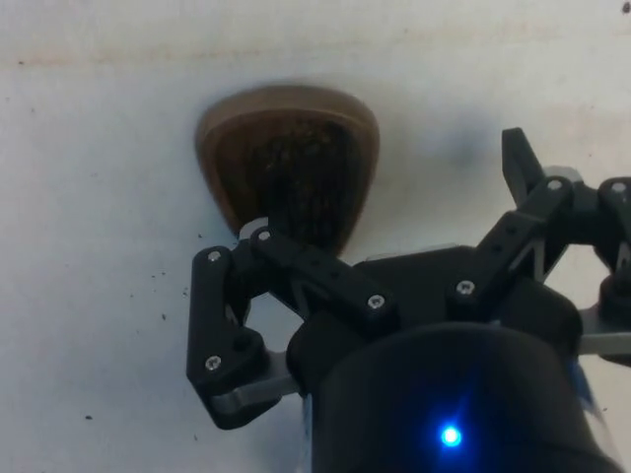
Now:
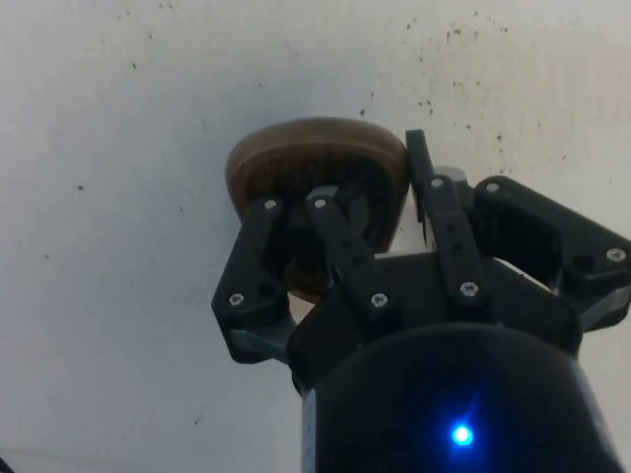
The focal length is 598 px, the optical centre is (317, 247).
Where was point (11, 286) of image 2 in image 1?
out of view
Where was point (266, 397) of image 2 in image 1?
out of view
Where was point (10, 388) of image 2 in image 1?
out of view
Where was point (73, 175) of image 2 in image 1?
[82, 407]
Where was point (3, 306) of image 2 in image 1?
out of view
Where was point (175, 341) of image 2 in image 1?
out of view
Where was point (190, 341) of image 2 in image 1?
out of view
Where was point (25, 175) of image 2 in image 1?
[28, 405]
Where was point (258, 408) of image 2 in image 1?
out of view
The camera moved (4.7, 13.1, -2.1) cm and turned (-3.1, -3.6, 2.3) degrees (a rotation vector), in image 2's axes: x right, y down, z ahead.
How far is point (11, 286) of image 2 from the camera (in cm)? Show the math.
In image 1: out of view, so can't triangulate
Estimated depth ~ 47.1 cm
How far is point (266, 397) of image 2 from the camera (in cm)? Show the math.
In image 1: out of view, so can't triangulate
Estimated depth ~ 55.0 cm
